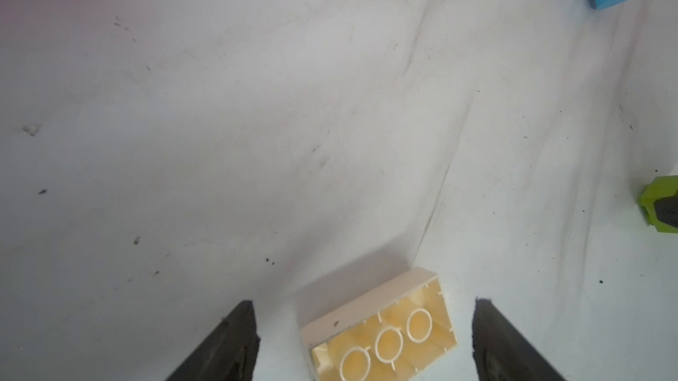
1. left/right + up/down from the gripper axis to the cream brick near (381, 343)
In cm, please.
0.6 cm to the right and 3.3 cm down
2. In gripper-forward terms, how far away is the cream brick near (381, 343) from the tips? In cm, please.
about 1.3 cm
